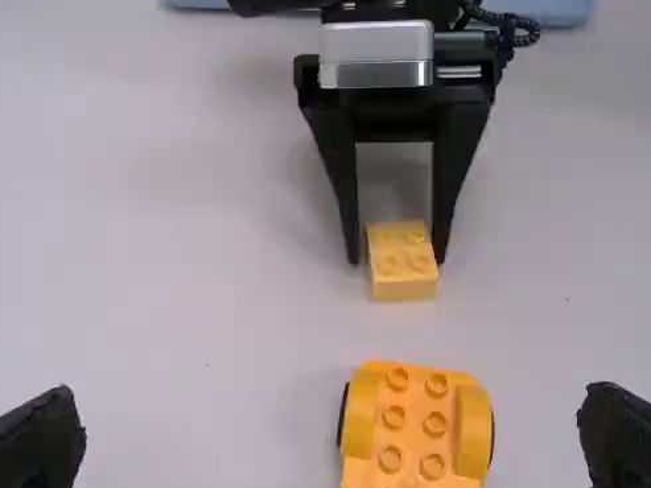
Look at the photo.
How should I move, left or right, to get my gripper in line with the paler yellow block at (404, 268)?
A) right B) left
A)
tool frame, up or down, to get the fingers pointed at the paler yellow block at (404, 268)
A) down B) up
A)
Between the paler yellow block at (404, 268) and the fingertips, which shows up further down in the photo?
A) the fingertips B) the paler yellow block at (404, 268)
A)
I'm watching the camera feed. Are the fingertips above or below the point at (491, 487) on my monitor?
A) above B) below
A)
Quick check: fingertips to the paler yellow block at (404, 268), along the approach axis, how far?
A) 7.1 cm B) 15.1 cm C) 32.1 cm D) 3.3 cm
B)
